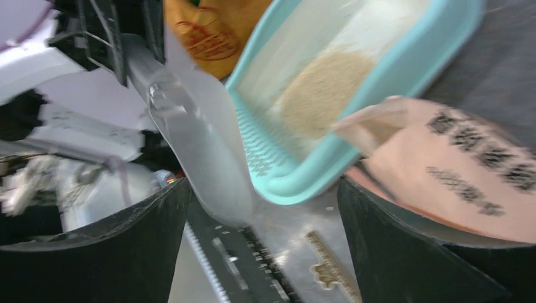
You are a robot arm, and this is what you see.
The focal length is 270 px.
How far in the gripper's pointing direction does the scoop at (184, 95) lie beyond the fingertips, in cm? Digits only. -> 5.2
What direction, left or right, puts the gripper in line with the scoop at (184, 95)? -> left
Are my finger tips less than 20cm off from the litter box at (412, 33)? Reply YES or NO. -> NO.
